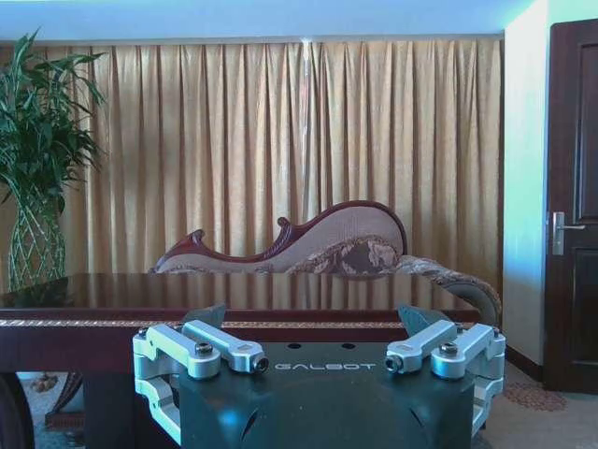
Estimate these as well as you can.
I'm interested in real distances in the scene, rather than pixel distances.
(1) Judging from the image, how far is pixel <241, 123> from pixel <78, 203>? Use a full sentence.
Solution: The vector from pixel <241, 123> to pixel <78, 203> has a length of 1.49 meters.
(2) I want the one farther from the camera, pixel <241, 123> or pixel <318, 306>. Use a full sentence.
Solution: Comparing how far pixel <241, 123> and pixel <318, 306> are from the camera, the farther is pixel <241, 123>.
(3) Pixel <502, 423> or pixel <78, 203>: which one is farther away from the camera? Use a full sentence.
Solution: From the camera's viewpoint, the farther of pixel <502, 423> and pixel <78, 203> is pixel <78, 203>.
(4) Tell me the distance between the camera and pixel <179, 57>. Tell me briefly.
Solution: Pixel <179, 57> sits 2.92 meters from the camera.
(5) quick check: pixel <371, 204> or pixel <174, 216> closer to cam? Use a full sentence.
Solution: Of pixel <371, 204> and pixel <174, 216>, the shallower in depth is pixel <371, 204>.
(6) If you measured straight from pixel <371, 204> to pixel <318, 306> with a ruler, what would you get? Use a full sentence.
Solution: The real-world distance between pixel <371, 204> and pixel <318, 306> is approximately 1.67 meters.
